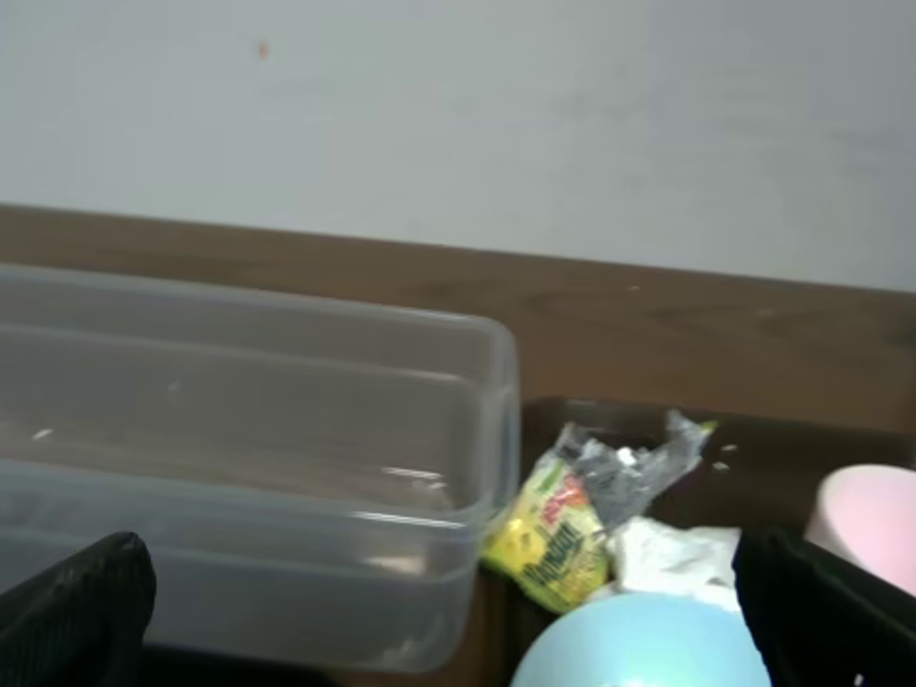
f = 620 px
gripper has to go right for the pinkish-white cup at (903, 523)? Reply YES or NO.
YES
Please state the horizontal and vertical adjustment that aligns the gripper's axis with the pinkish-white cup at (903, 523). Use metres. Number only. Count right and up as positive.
(0.178, -0.096)
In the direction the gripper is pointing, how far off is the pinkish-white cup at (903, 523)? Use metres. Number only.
0.114
